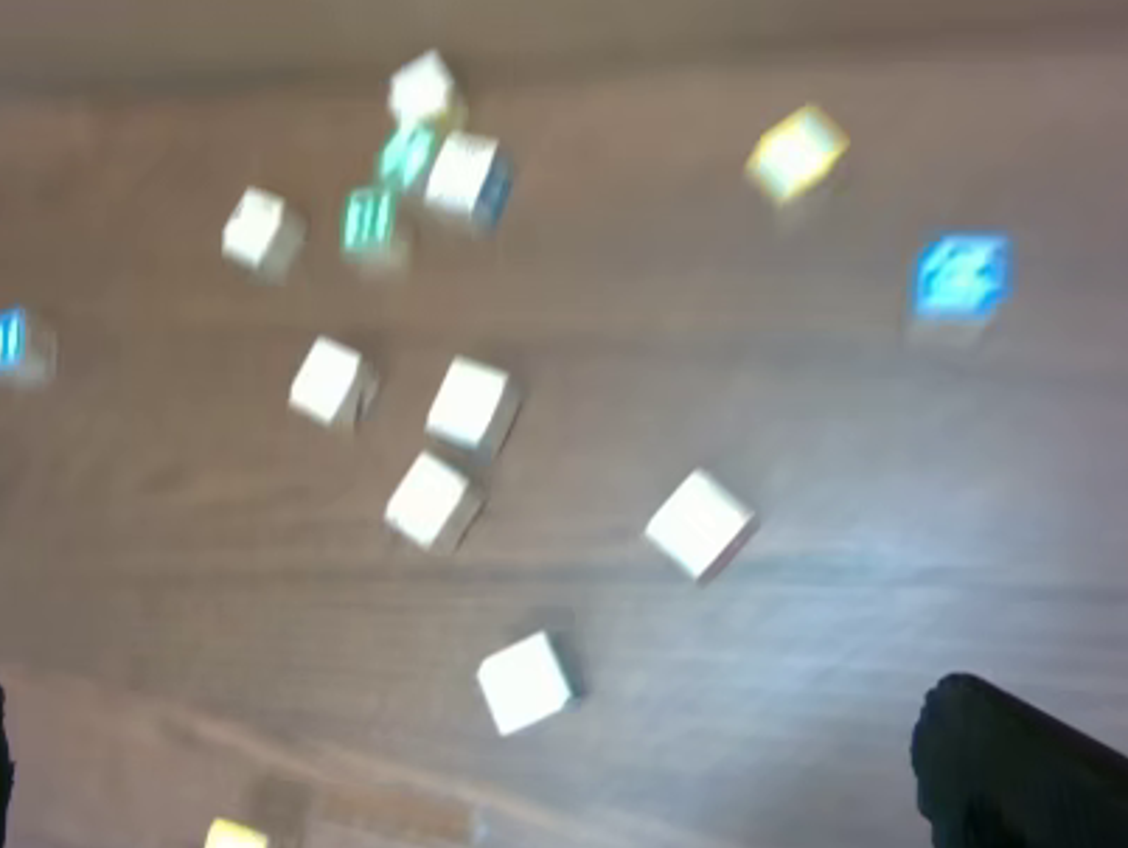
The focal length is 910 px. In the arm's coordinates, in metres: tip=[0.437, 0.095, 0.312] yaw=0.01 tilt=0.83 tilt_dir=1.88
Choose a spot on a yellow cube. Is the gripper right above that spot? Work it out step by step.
Yellow cube: at (801, 150)
Spot straight below the gripper: (716, 723)
Gap right in the picture: about 0.059 m
Gap up in the picture: about 0.247 m
Picture right, in the arm's axes = (cos(yaw), sin(yaw)) = (cos(0.01), sin(0.01)) = (1.000, 0.010)
Picture up, in the arm's axes = (-sin(yaw), cos(yaw)) = (-0.010, 1.000)
Move = gap right * picture right + gap up * picture up = 0.059 * (1.000, 0.010) + 0.247 * (-0.010, 1.000) = (0.057, 0.248) m
New position = tip + move = (0.437, 0.095) + (0.057, 0.248) = (0.494, 0.343) m
Length of the move = sqrt(0.057^2 + 0.248^2) = 0.254 m
Lined up (within 0.02 m)? 0.254 >= 0.02, so no
